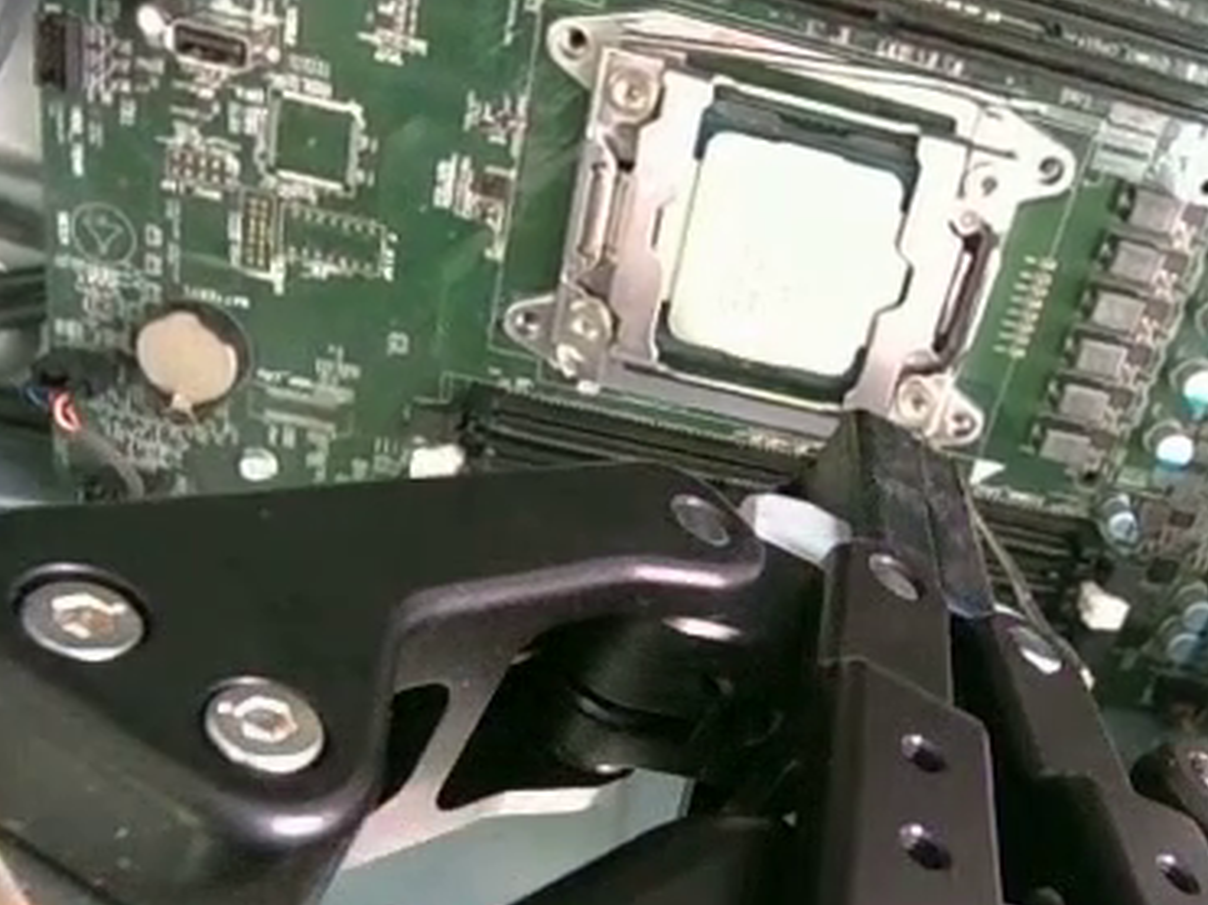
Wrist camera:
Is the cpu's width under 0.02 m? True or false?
False.

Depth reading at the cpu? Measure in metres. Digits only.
0.251

